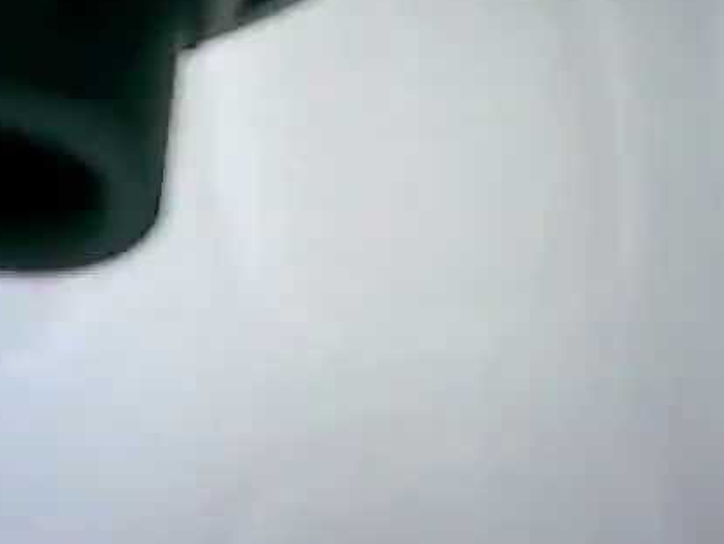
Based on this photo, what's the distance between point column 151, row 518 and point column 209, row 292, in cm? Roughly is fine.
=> About 8 centimeters apart.
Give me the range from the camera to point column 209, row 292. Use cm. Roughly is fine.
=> The depth is 23 centimeters.
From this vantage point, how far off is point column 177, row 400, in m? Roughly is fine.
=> Point column 177, row 400 sits about 0.24 meters away.
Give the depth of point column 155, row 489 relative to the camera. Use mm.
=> 246 millimeters, roughly.
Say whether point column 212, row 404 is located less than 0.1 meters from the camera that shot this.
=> no
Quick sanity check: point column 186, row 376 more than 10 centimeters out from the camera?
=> yes
